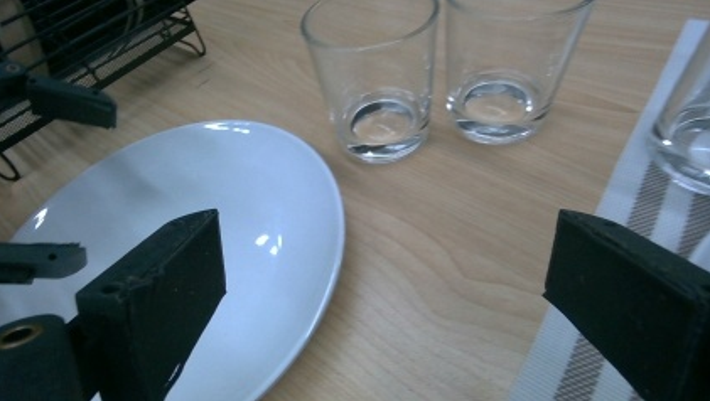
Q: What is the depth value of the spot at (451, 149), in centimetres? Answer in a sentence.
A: The estimated depth of the spot at (451, 149) from the camera is 23.7 cm.
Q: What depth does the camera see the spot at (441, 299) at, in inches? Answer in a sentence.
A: From the lens, the spot at (441, 299) is about 7.0 in away.
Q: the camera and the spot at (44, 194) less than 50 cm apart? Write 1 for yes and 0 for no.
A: 1
